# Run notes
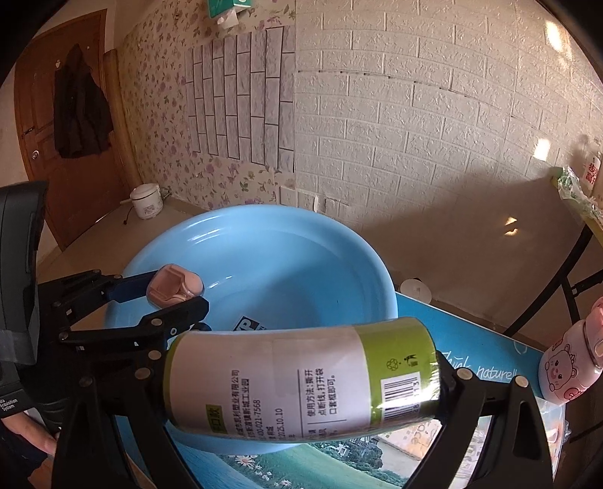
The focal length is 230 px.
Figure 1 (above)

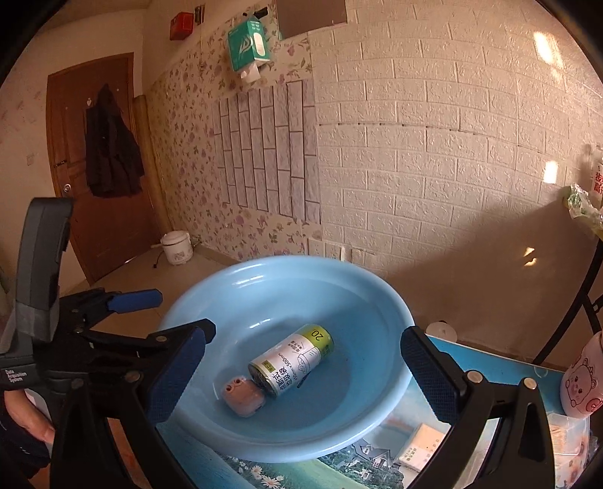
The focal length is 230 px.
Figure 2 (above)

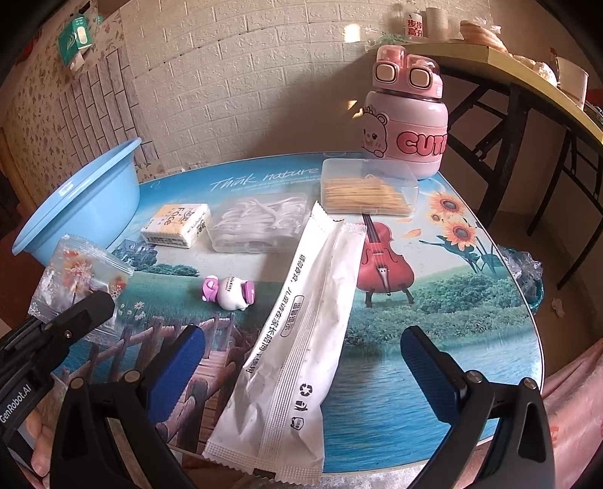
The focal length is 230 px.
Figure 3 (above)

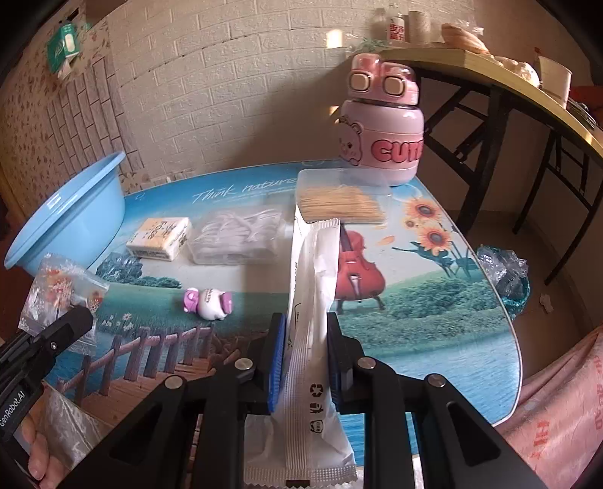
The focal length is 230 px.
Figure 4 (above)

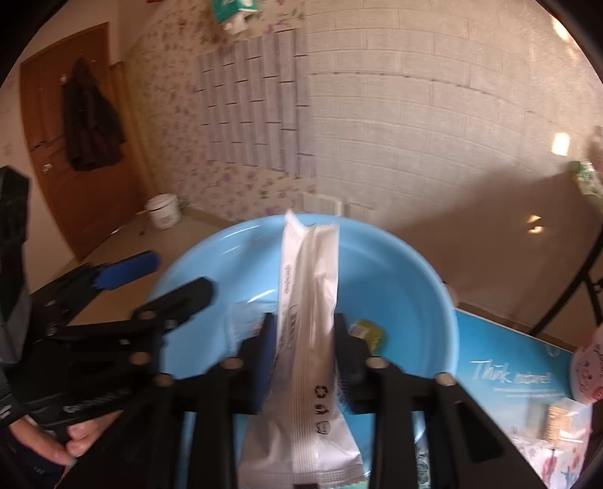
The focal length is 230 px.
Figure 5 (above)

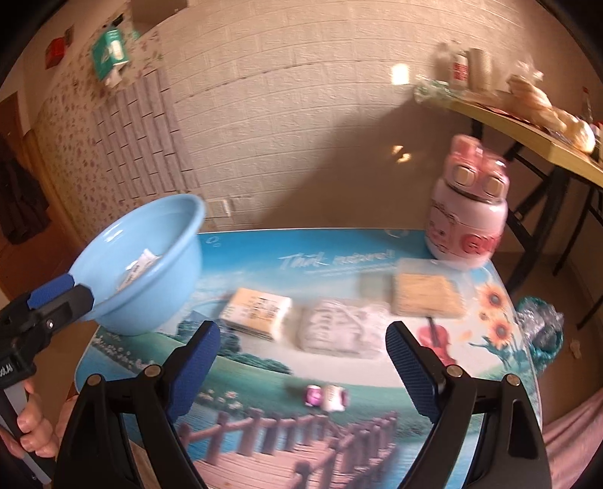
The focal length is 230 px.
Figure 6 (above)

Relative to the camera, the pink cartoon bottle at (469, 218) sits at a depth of 20.6 cm.
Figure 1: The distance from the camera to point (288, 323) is 25.3 cm.
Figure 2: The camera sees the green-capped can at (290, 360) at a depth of 21.9 cm.
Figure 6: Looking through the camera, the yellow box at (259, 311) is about 22.3 cm away.
